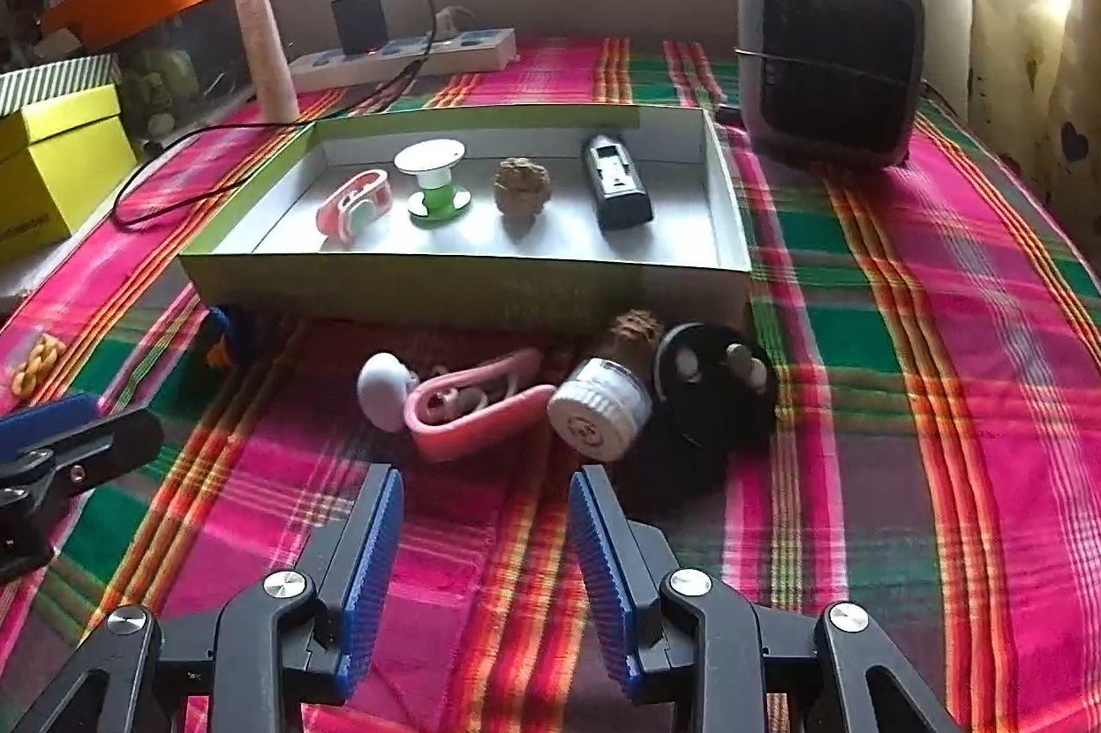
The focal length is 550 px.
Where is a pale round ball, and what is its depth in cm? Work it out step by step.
Location: (387, 390)
Endpoints: (374, 426), (394, 355)
Size in pixels = √((394 − 374)² + (426 − 355)²) = 74 px
True size ≈ 2.4 cm
Distance from the camera = focal length × true size ÷ size in pixels = 550 × 2.4 ÷ 74 = 17.8 cm
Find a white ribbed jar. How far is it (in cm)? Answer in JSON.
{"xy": [600, 407], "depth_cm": 14.8}
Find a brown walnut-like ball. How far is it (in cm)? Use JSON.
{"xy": [521, 185], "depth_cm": 24.5}
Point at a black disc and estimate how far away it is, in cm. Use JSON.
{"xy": [715, 384], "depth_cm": 15.7}
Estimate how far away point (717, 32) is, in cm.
50.8
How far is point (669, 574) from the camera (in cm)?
7.9
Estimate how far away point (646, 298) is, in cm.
17.8
